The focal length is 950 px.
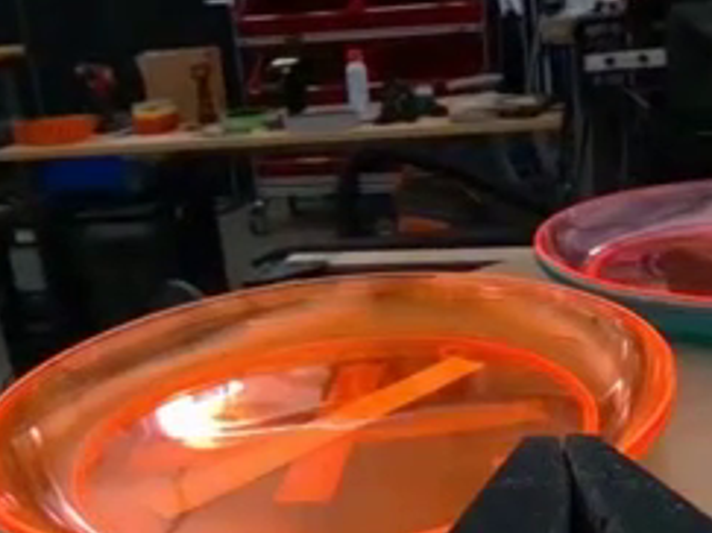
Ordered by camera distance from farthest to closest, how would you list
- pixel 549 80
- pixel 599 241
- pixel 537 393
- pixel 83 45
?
pixel 83 45 → pixel 549 80 → pixel 599 241 → pixel 537 393

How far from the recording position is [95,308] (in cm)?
334.5

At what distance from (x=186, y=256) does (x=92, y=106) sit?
1.01m

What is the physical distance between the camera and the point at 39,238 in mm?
3320

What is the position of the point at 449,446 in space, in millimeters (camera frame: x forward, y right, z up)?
(209, 21, -40)

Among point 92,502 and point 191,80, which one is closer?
point 92,502

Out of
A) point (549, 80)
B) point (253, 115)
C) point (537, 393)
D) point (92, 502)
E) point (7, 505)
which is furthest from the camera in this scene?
point (253, 115)

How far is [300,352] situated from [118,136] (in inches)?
134.70

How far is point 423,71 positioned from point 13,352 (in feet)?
6.36

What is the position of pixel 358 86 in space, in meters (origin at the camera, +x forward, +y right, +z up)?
(3.479, 0.025, 0.642)

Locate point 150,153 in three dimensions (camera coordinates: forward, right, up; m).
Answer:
(3.334, -0.669, 0.373)

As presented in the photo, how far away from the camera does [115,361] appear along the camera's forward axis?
26.0 cm

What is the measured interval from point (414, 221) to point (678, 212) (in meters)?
2.53

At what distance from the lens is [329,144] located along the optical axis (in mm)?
3143

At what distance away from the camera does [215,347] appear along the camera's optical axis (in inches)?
10.98

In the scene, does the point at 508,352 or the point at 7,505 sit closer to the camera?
the point at 7,505

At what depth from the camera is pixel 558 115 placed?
3.07 metres

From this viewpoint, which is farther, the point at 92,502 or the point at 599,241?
the point at 599,241

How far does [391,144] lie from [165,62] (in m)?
1.01

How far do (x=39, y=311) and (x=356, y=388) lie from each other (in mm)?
3317

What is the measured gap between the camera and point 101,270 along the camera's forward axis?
3296 mm

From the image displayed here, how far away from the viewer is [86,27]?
4570 millimetres

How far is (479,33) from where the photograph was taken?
3969 mm
